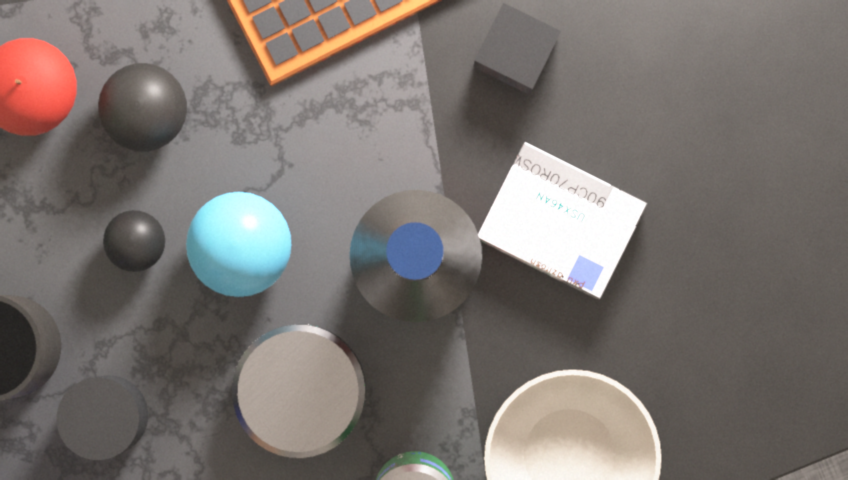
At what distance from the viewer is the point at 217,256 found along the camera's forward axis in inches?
58.00

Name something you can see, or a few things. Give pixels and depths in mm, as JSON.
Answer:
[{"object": "can", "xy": [298, 390], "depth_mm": 1499}]

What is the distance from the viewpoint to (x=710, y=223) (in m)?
1.539

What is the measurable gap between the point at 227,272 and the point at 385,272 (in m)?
0.196

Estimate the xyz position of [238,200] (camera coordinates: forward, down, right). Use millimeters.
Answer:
(1485, -25, -117)

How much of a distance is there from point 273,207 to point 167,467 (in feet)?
0.611

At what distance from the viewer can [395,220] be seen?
1.314 meters

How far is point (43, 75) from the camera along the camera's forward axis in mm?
1486

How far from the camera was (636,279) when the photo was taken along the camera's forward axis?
1.538 meters

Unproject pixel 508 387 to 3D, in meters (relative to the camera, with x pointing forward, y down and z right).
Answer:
(1.536, 0.096, 0.055)

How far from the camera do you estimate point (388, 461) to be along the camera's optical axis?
1.522 meters

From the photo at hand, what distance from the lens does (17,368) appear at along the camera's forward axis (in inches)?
60.26

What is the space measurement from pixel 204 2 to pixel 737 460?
459 mm

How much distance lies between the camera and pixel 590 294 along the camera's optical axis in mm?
1515

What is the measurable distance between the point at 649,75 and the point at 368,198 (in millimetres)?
201
